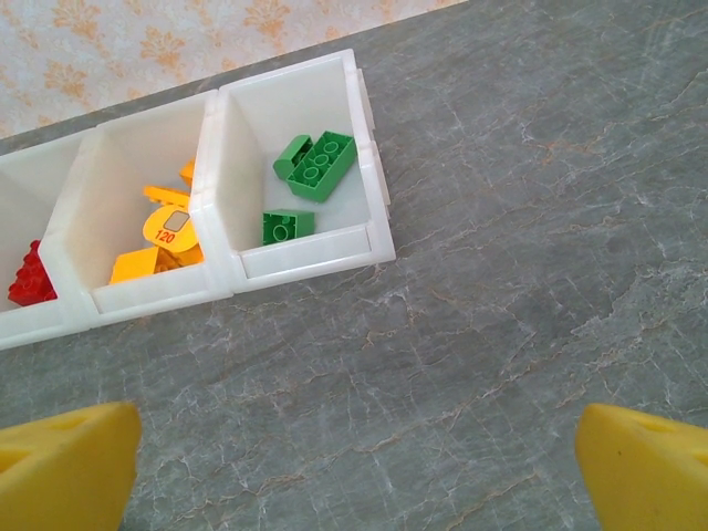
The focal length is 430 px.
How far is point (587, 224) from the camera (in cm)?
30.3
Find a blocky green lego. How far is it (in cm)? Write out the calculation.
Pixel: (283, 226)
Opposite edges: (263, 227), (313, 227)
Span in the image = 313 − 263 = 50 px
Physical span ≈ 3.9 cm
Depth = focal length × physical span / span in the image = 430 × 3.9 / 50 = 33.5 cm
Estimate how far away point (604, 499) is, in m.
0.085
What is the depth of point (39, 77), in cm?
56.3
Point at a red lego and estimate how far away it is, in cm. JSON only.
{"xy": [33, 288], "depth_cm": 37.5}
